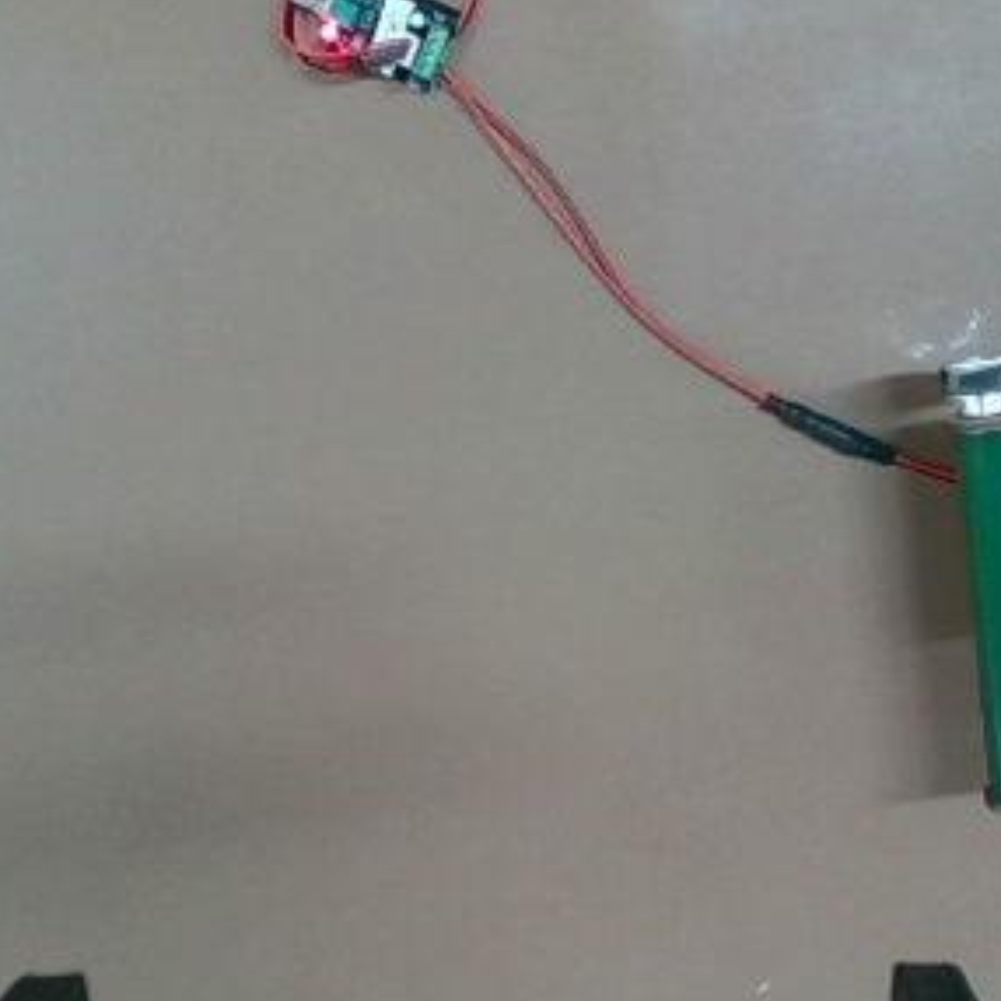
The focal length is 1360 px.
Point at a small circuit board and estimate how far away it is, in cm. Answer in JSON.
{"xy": [390, 19], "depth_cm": 53.9}
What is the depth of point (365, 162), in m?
0.56
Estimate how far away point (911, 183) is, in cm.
56.2
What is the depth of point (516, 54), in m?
0.55
